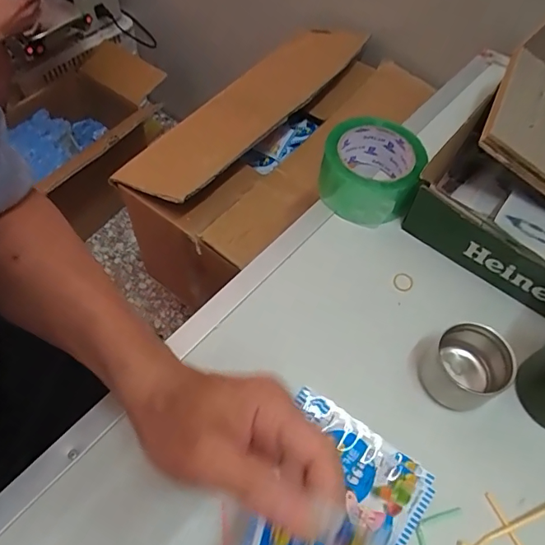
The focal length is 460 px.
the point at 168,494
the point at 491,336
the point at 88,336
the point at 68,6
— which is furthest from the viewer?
the point at 68,6

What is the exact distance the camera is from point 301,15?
864 mm

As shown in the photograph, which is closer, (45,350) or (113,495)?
(113,495)

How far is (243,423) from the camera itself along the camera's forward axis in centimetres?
23.9

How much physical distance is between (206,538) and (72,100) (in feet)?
4.252

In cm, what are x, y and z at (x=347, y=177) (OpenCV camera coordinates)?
(7.5, -9.6, 46.5)

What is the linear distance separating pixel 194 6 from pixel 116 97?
0.997 ft

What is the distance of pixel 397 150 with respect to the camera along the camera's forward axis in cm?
51.5

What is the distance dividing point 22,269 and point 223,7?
936 mm

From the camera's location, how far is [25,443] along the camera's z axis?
406 mm

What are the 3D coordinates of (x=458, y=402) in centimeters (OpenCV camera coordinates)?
(15.2, 10.6, 38.1)

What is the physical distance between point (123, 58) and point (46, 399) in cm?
112.6

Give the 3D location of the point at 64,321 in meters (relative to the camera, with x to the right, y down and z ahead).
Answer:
(-0.141, 0.033, 0.306)

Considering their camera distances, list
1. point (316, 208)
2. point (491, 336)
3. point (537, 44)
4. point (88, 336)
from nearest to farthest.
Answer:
point (88, 336) → point (491, 336) → point (316, 208) → point (537, 44)

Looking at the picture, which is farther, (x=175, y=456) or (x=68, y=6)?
(x=68, y=6)

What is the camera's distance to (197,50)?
1.210 m

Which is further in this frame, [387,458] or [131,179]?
[131,179]

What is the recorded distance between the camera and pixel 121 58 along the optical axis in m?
1.275

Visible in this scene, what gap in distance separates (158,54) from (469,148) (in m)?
1.037

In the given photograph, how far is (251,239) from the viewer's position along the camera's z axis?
611 millimetres

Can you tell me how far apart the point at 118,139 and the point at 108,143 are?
0.024 m

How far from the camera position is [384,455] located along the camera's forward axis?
0.363 metres

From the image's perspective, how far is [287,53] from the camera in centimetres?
100.7
